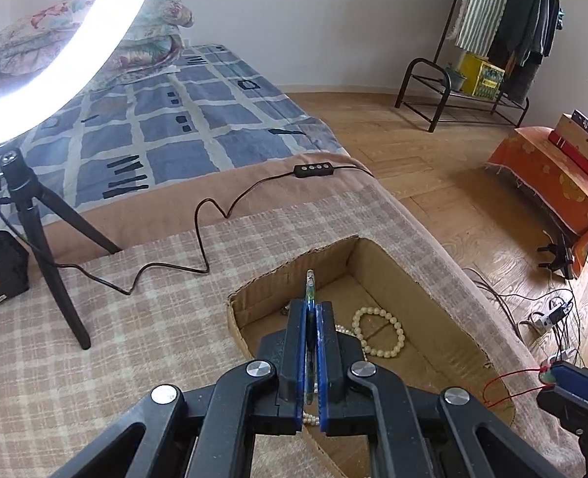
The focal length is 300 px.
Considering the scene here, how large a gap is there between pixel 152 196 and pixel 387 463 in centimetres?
43.8

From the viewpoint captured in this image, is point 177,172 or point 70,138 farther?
point 70,138

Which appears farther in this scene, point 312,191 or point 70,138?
point 70,138

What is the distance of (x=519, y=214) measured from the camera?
1.154 metres

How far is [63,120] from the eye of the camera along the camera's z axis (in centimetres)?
57.0

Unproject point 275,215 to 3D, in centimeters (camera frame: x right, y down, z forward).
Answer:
(-2.6, -3.2, 41.4)

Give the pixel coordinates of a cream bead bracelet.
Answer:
(379, 333)

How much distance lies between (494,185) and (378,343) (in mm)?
1417

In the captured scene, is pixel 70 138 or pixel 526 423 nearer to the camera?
pixel 526 423

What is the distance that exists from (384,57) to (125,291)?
200.6 centimetres

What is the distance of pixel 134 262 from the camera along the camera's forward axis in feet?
1.082

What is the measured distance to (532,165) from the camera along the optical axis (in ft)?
3.691

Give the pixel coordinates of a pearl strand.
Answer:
[347,330]

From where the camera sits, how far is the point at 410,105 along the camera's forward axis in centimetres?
178.5

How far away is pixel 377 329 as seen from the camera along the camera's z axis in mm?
311

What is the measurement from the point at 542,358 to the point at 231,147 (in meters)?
1.054

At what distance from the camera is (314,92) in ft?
5.443

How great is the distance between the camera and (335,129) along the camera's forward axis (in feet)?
4.469

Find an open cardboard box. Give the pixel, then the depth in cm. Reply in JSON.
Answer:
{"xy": [356, 262], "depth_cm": 34.1}

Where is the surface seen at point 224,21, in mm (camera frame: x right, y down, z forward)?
(-343, -1016, 1129)

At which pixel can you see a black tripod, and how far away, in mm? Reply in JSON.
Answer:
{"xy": [54, 279], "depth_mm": 220}
